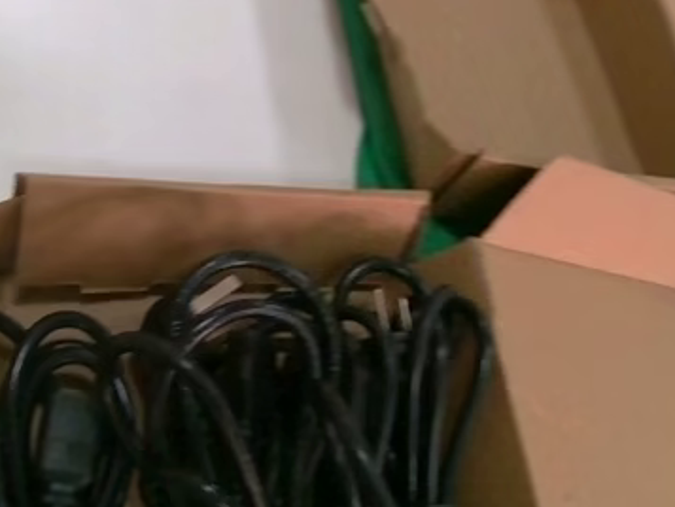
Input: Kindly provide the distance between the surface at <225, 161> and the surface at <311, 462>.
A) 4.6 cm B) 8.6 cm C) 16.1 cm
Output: C
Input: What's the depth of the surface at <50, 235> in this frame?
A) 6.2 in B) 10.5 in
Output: B
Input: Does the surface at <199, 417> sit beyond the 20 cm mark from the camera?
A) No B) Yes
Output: B
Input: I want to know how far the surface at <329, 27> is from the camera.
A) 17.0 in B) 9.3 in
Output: A
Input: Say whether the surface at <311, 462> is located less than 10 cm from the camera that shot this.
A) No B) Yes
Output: A
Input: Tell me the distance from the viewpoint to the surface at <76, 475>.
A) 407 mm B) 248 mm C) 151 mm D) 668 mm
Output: B
